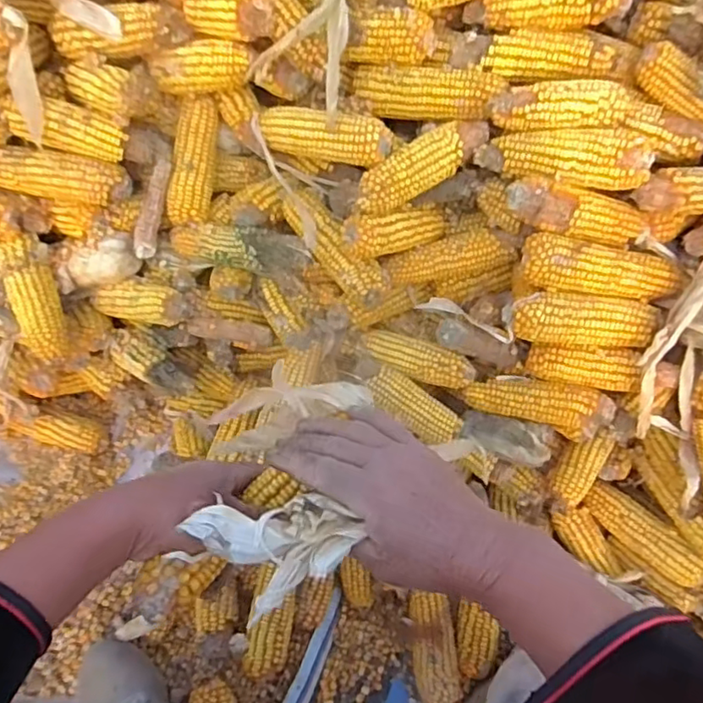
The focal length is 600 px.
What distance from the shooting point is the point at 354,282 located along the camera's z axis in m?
0.722

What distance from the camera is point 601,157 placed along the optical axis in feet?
2.045

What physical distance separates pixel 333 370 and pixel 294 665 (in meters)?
0.375

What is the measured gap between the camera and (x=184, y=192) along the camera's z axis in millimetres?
751

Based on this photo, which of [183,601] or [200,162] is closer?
[183,601]

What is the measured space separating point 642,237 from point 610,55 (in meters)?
0.197

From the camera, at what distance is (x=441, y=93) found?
27.85 inches

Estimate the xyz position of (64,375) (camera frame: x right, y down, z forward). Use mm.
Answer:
(-420, 38, 882)

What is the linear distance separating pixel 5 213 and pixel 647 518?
86.2 cm

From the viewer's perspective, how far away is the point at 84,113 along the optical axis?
71.3 cm

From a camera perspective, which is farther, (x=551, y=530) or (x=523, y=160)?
(x=551, y=530)

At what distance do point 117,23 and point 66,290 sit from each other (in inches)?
12.22

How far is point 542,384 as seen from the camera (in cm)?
70.0

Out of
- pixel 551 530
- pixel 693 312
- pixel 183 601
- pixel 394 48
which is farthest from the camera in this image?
pixel 551 530

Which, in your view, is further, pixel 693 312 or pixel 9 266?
pixel 9 266

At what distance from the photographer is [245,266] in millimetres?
754

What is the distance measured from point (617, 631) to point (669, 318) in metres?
0.442

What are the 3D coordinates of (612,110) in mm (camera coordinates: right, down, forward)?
(264, -240, 638)

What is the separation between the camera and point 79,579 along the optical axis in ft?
1.090

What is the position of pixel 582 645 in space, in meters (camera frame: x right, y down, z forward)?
(0.117, 0.150, 0.290)

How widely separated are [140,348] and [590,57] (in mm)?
649

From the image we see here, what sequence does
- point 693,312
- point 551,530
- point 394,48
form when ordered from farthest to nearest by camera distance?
point 551,530 > point 394,48 > point 693,312

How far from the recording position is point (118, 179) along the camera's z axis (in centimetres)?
73.8
